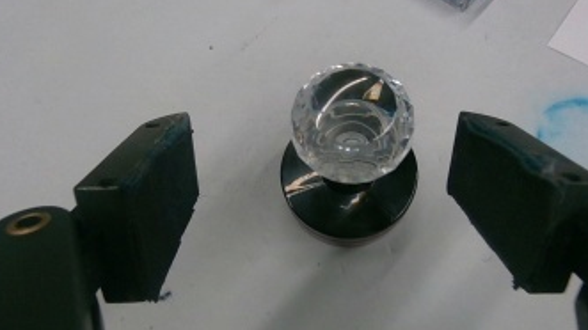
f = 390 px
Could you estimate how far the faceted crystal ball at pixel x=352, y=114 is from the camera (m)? Close to 0.103 metres.
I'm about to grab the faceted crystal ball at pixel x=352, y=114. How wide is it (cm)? I'd put it at 3.1 centimetres.
